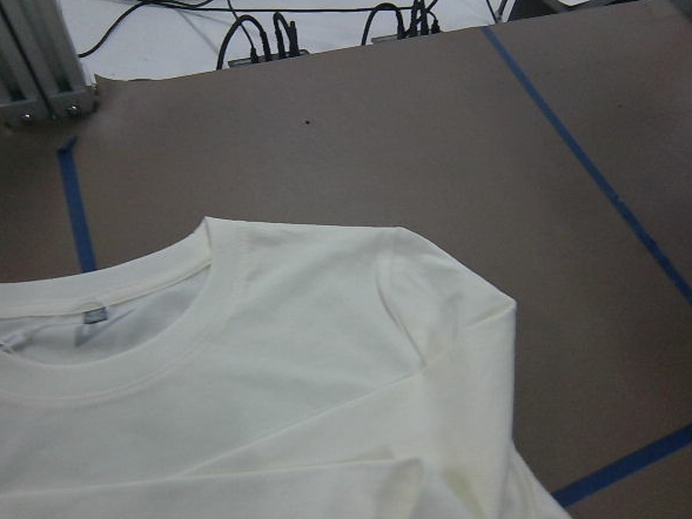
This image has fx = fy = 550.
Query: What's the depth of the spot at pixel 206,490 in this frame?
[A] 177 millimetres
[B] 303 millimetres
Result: B
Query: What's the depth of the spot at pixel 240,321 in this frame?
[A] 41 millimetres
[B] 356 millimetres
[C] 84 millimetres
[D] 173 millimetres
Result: B
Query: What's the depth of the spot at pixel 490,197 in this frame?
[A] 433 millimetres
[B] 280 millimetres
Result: A
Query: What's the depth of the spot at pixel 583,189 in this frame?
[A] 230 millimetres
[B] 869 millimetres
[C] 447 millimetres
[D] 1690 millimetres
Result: C
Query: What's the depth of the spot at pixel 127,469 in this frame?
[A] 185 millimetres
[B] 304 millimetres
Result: B
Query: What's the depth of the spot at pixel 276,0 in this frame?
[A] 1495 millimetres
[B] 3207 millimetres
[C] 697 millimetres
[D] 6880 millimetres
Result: C
